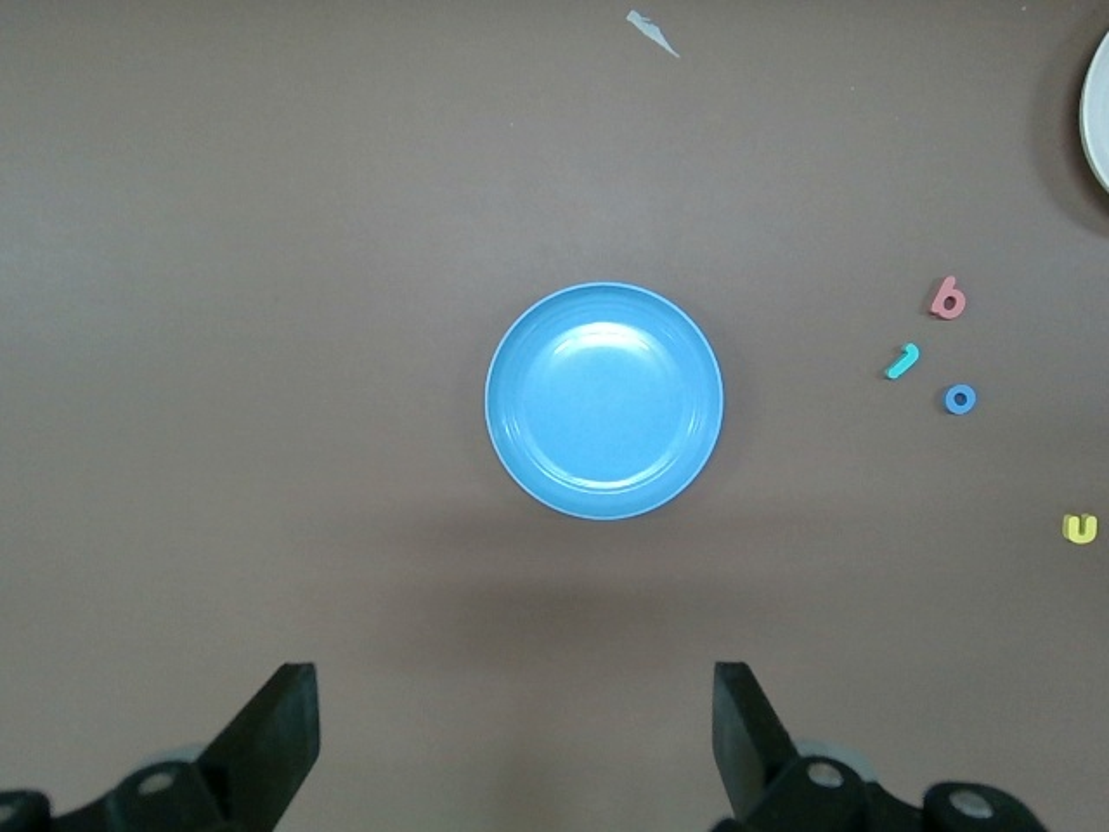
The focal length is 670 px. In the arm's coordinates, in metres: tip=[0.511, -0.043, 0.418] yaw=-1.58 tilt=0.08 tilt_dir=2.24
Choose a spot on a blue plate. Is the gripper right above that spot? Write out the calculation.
Blue plate: at (602, 385)
Going straight down, the gripper lands at: (578, 428)
Error right in the image ≈ 0.021 m
Error up in the image ≈ 0.036 m
Image right, in the arm's axes = (cos(yaw), sin(yaw)) = (cos(-1.58), sin(-1.58)) = (-0.009, -1.000)
Image up, in the arm's axes = (-sin(yaw), cos(yaw)) = (1.000, -0.009)
Move = error right × image right + error up × image up = 0.021 × (-0.009, -1.000) + 0.036 × (1.000, -0.009) = (0.036, -0.021) m
Target = tip + move = (0.511, -0.043) + (0.036, -0.021) = (0.547, -0.064) m
Distance to move = √(0.036² + (-0.021)²) = 0.042 m
Lined up (within 0.02 m)? 0.042 ≥ 0.02, so no
